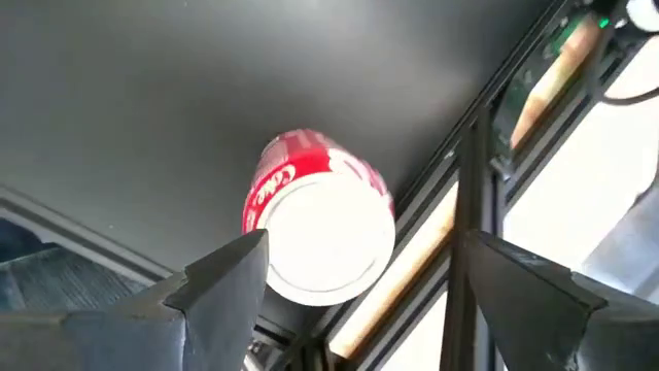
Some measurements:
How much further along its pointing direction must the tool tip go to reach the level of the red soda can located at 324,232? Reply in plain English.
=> The approach depth from the fingertips to the red soda can located at 324,232 is about 21 mm.
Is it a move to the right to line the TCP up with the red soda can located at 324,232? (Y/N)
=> N
